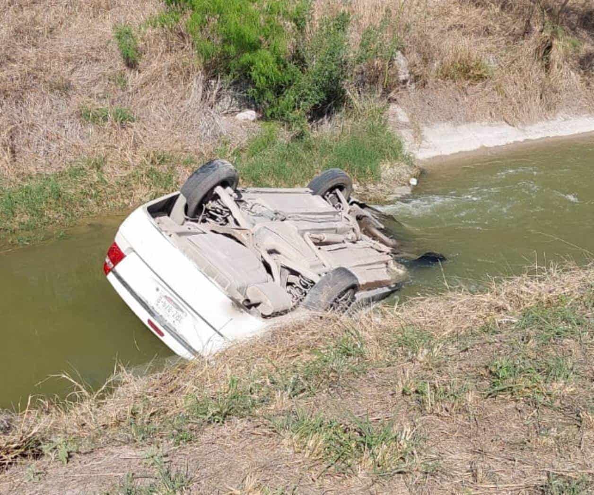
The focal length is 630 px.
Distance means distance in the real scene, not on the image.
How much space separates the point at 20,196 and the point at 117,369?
538 cm

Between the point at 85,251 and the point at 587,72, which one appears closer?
the point at 85,251

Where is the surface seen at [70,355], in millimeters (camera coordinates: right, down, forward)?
(-2432, 1159, 6805)

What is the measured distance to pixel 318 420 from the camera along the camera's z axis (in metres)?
4.05

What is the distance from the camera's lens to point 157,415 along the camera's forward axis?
4.48 metres

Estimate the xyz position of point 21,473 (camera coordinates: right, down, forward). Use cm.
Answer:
(-167, 137, 384)

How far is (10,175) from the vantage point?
444 inches

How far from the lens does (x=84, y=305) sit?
7.90 m

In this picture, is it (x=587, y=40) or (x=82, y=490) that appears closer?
(x=82, y=490)

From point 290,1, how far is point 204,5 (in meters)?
2.34

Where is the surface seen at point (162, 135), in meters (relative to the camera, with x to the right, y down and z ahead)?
(-2.74, -2.28, 12.95)

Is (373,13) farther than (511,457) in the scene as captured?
Yes

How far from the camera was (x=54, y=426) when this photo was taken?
4438 mm

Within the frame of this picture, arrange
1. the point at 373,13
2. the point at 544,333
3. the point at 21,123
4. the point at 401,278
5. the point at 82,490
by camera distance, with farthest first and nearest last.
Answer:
the point at 373,13, the point at 21,123, the point at 401,278, the point at 544,333, the point at 82,490

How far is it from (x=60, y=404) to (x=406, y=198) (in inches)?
342

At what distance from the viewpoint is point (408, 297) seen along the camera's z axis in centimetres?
804

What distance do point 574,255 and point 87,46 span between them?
441 inches

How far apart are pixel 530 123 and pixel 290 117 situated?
7.57 metres

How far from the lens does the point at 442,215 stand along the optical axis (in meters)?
11.5

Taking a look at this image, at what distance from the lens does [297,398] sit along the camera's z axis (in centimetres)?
449

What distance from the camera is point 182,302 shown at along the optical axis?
6004 millimetres

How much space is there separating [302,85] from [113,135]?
414 cm

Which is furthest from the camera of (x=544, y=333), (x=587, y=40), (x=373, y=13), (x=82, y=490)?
(x=587, y=40)
